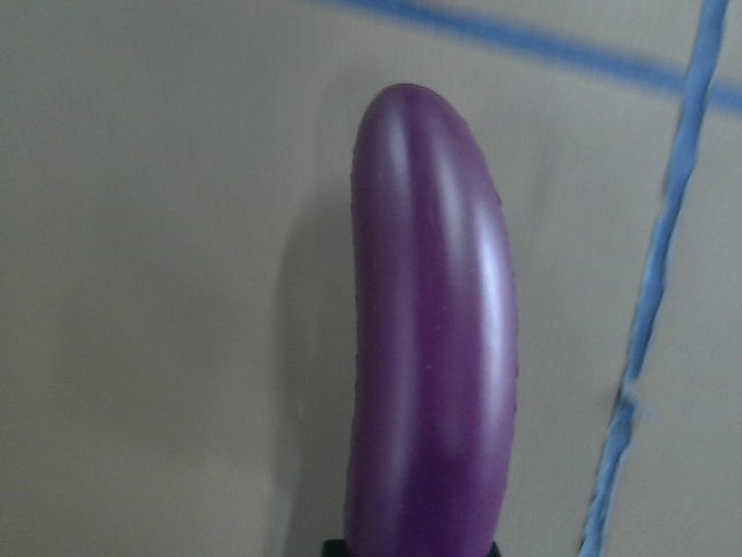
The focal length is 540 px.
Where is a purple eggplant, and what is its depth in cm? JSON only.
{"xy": [434, 272], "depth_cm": 13.3}
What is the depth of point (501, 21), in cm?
20.2
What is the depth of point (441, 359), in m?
0.129
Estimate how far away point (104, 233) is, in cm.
19.4
